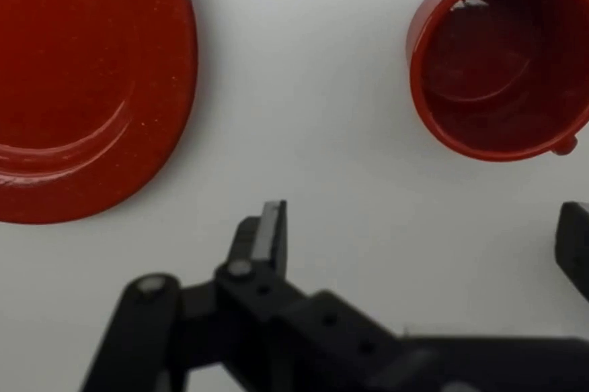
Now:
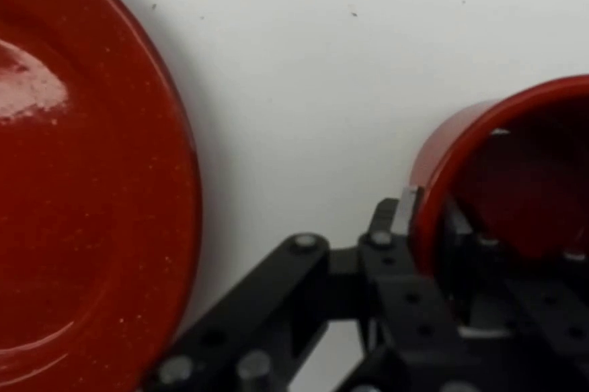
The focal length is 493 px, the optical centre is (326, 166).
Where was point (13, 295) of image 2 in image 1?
[56, 109]
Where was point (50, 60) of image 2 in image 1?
out of view
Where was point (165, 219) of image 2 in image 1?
[170, 49]
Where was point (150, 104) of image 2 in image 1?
out of view
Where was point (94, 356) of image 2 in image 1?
[125, 150]
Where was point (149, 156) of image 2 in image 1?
[153, 0]
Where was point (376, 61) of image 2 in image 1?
out of view
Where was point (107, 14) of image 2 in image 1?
out of view
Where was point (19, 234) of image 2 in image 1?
[55, 63]
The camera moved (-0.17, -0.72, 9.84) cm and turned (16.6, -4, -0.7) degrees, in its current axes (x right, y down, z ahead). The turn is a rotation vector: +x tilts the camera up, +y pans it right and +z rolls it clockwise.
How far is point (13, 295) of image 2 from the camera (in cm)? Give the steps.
Same point in image 1: (56, 109)
Lens distortion: small
Without the rotation = (56, 109) rotated by (-16.6, 4, 0.7) degrees = (97, 249)
Parallax in x = 97 - 13 = 84 px
Pixels from centre = 97 - 326 = -229 px
Depth = (focal length * move right - pixels from centre * move ahead) / parallax = (493 * (-0.17) - (-229) * 9.84) / 84 = (-83.81 - (-2253.36)) / 84 = 2169.55 / 84 = 25.8 cm
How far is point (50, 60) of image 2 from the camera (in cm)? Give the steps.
Same point in image 1: out of view, so can't triangulate
Depth ≈ 23.5 cm
